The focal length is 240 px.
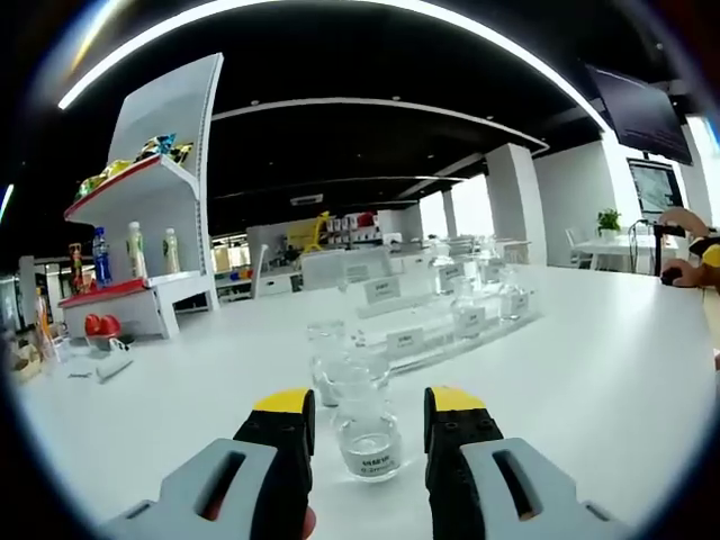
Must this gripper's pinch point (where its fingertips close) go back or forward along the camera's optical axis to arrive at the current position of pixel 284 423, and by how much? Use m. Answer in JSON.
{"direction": "back", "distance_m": 0.053}

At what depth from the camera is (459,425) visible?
0.064m

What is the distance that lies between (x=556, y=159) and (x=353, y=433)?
18.411ft

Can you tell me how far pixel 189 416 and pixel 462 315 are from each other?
0.380 m

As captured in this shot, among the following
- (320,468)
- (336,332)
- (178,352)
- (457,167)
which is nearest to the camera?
(320,468)

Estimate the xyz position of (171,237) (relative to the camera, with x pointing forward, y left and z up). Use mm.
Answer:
(650, 721, 133)

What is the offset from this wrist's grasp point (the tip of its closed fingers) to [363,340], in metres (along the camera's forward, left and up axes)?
(0.155, 0.002, -0.029)

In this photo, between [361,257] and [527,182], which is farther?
[527,182]

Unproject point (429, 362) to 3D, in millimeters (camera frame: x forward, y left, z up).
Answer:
(287, -79, -114)

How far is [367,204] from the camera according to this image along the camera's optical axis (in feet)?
17.833

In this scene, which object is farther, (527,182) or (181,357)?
(527,182)

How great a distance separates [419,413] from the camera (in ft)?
0.641

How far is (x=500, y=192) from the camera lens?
3.804 meters

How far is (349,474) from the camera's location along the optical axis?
12.8 cm

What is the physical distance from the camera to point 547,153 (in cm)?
348.8

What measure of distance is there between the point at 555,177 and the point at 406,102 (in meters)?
3.553

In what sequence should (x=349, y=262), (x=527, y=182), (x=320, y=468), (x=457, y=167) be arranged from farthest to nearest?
(x=457, y=167) → (x=527, y=182) → (x=349, y=262) → (x=320, y=468)

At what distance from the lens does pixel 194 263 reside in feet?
2.426

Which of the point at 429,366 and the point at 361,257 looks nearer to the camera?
the point at 429,366

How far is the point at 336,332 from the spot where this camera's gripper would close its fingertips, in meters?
0.096

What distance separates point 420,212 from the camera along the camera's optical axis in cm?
554.5

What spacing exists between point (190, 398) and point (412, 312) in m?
0.328

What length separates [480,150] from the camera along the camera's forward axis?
12.720 ft

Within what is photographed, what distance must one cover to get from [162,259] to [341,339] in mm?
867

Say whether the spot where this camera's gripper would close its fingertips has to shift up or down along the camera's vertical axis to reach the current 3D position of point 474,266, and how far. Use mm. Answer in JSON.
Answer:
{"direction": "up", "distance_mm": 64}

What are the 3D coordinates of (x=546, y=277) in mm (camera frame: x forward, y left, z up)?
(655, -615, -11)

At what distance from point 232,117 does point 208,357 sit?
3.106 m
